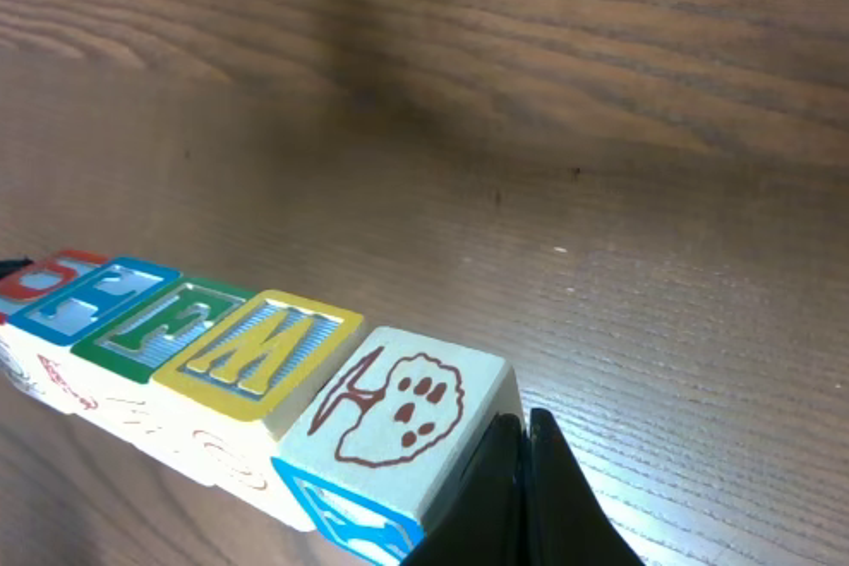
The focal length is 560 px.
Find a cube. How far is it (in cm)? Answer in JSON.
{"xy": [235, 386], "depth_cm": 10.0}
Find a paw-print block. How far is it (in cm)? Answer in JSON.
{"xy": [381, 439], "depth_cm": 8.8}
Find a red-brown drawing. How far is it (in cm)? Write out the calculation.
Pixel: (412, 412)
Edges: (345, 462), (436, 359)
Apparent size = √((436 - 345)² + (462 - 359)²) = 137 px
Physical size ≈ 2.2 cm
Depth = focal length · physical size / apparent size = 560 · 2.2 / 137 = 9.0 cm
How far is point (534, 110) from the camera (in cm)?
24.9
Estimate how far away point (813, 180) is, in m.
0.21
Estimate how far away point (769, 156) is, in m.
0.21
